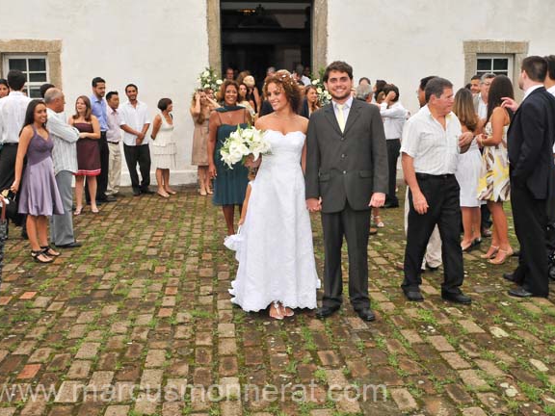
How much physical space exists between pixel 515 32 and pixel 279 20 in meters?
8.80

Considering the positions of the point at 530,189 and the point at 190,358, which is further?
the point at 530,189

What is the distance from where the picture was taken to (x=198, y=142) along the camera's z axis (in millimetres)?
12406

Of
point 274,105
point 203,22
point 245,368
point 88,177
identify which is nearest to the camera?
point 245,368

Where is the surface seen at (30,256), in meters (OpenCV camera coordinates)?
(-3.08, 0.61, 7.68)

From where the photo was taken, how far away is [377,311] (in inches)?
219

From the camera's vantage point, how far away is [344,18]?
524 inches

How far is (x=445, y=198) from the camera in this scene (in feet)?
18.6

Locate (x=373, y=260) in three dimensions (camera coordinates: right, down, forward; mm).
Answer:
(1158, 634, 7335)

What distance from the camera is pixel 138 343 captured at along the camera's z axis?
16.0 feet

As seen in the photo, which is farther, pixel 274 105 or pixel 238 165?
pixel 238 165

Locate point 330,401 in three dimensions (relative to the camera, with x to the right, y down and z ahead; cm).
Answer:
(34, 124, 390)

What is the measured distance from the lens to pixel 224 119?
772cm

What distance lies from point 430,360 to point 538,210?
2.27 meters

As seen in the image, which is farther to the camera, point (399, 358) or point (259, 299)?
point (259, 299)

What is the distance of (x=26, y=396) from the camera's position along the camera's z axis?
4020 millimetres

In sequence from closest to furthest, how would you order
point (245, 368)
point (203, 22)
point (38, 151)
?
point (245, 368), point (38, 151), point (203, 22)

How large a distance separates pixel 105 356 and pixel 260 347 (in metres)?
1.17

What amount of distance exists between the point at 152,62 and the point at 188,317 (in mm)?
8716

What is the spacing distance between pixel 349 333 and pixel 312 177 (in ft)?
4.45

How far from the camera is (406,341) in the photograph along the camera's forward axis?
485 centimetres

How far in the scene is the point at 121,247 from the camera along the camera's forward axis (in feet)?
26.5

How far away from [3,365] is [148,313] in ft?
4.50
